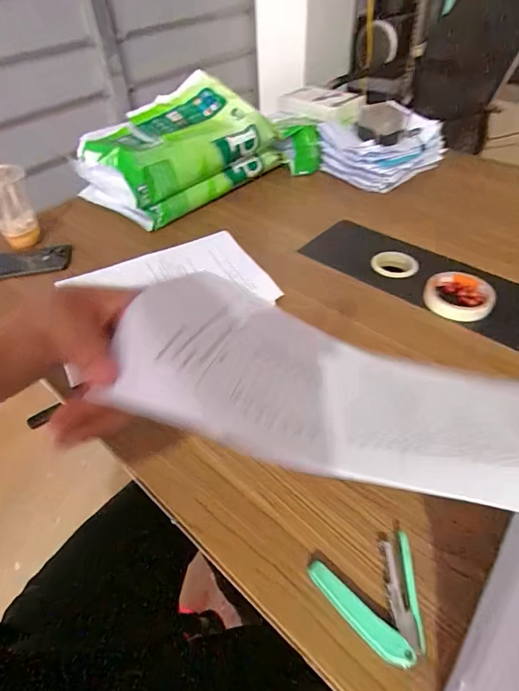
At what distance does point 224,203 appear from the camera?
0.81 m

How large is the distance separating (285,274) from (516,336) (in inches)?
14.96

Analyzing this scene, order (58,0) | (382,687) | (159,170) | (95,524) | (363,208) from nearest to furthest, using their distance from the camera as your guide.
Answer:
(382,687) → (95,524) → (159,170) → (363,208) → (58,0)

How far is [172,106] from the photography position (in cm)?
76.1

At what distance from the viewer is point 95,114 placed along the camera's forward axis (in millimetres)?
1236

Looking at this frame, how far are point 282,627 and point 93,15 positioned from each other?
138.9cm

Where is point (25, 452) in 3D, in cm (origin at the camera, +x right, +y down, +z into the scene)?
(-71.5, 32.9, 123.1)

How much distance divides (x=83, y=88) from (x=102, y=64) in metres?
0.10

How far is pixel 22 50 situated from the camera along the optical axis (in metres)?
0.99

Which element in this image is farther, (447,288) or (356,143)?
(356,143)

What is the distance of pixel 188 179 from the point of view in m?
0.72

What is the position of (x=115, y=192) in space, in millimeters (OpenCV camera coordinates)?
(-272, -290, 763)

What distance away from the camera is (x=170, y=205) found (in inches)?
28.89

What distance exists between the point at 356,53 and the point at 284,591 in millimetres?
2864

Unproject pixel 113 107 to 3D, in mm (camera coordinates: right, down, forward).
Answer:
(-448, -731, 1236)

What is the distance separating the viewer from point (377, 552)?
0.36 metres

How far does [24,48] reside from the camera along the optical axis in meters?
0.99

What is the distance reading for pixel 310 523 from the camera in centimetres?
37.8

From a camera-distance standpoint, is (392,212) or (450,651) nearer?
(450,651)

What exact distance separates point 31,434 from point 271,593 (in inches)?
45.75

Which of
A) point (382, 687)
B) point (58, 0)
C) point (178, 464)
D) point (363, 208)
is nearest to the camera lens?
point (382, 687)

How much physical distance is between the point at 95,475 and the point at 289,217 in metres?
0.95
